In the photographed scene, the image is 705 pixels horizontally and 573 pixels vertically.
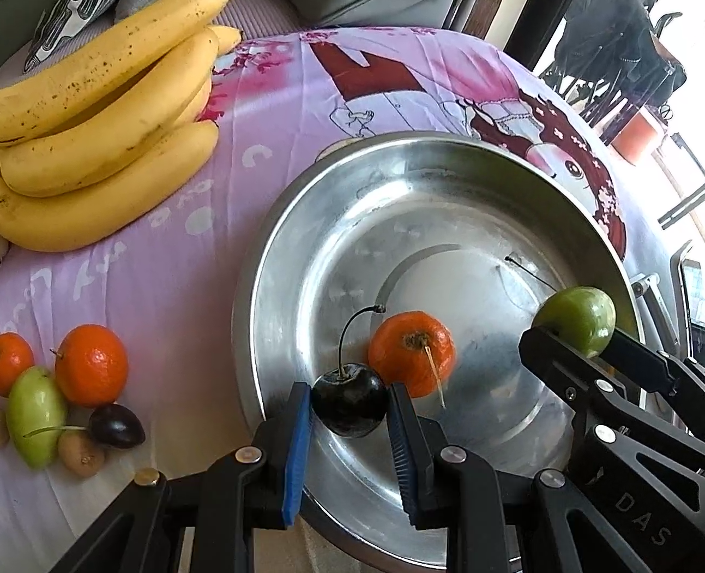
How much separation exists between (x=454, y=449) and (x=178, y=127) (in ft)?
0.74

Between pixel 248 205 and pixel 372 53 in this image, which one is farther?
pixel 372 53

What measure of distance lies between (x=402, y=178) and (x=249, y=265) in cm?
10.6

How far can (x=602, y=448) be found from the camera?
0.203ft

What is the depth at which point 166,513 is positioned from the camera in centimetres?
5.6

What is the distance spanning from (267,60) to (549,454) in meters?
0.38

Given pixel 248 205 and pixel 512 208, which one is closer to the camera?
pixel 248 205

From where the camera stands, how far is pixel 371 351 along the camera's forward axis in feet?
0.47

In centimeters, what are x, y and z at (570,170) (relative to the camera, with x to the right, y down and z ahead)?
(19.4, -10.6, 24.0)

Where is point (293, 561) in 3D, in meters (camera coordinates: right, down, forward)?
(-0.026, 0.123, 0.111)

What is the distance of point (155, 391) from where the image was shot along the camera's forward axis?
13.5cm

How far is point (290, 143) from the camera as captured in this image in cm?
20.9

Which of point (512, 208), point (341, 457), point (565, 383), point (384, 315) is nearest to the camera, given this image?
point (565, 383)

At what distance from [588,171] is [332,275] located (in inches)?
10.56

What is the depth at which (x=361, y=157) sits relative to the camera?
0.17 meters

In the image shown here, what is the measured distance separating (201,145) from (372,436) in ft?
0.65

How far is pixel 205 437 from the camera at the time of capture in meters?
0.13

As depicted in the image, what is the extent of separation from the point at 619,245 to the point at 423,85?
0.23 metres

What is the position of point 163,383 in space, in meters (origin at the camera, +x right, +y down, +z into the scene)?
(-0.091, 0.045, 0.137)

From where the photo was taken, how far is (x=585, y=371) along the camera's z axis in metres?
0.10

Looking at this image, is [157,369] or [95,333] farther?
[157,369]

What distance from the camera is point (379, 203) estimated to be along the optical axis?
18.8 centimetres

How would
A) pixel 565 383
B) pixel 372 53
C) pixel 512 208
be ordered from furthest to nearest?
1. pixel 372 53
2. pixel 512 208
3. pixel 565 383
